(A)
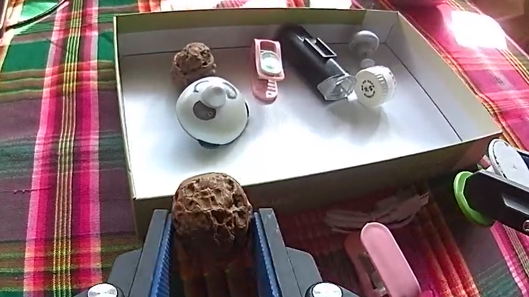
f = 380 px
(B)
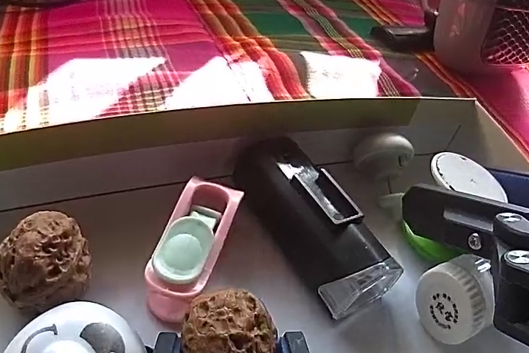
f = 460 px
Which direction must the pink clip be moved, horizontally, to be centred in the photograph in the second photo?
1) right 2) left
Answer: 1
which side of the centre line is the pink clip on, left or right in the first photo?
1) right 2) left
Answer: 1
